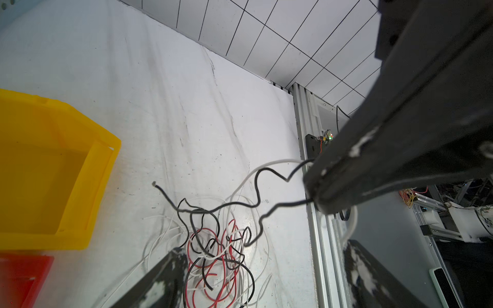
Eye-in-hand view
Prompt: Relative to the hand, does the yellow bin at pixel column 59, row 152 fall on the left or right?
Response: Easy: left.

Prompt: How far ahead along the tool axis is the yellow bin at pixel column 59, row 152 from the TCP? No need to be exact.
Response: Estimated 12 cm.

